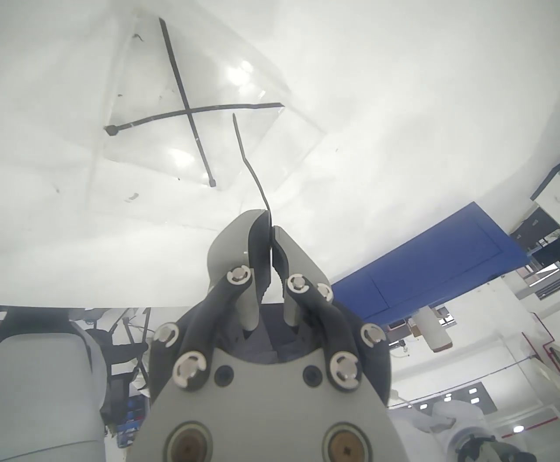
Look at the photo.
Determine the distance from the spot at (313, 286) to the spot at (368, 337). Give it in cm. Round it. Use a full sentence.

distance from the spot at (313, 286) to the spot at (368, 337) is roughly 3 centimetres

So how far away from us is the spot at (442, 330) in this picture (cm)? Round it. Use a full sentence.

From the lens, the spot at (442, 330) is about 68 centimetres away.

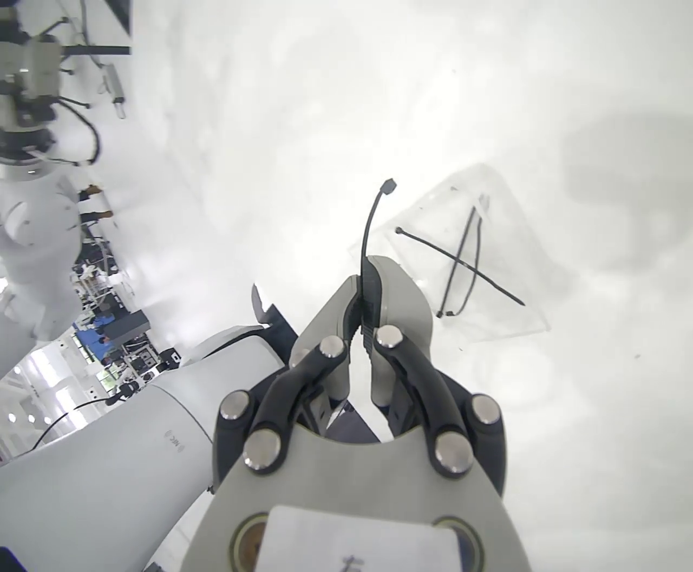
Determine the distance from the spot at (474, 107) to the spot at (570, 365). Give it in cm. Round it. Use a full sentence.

distance from the spot at (474, 107) to the spot at (570, 365) is roughly 17 centimetres

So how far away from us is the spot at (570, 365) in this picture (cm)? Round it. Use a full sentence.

From the lens, the spot at (570, 365) is about 17 centimetres away.

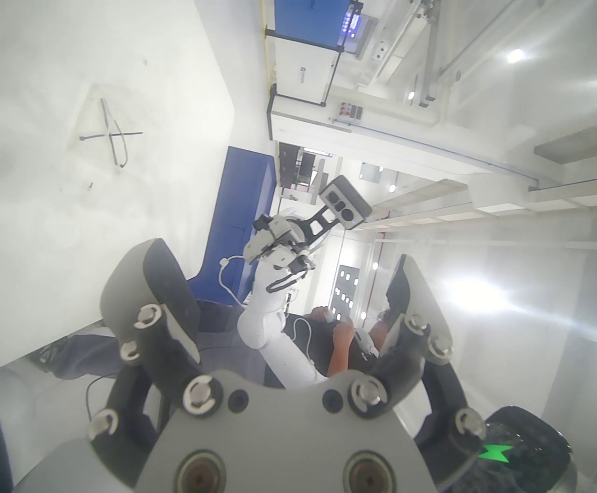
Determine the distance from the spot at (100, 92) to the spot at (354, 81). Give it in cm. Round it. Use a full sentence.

distance from the spot at (100, 92) to the spot at (354, 81) is roughly 570 centimetres

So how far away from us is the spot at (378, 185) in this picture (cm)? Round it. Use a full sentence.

From the lens, the spot at (378, 185) is about 713 centimetres away.

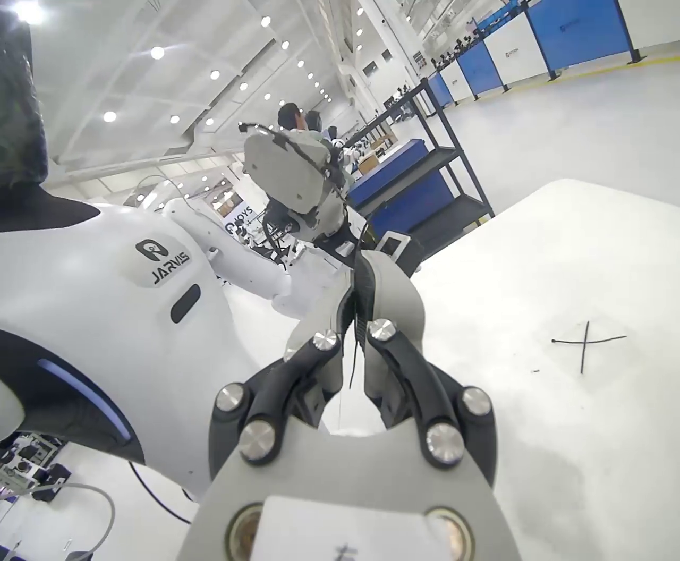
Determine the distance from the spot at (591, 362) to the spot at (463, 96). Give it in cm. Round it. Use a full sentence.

distance from the spot at (591, 362) to the spot at (463, 96) is roughly 680 centimetres

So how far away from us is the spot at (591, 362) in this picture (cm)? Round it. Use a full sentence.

From the lens, the spot at (591, 362) is about 35 centimetres away.

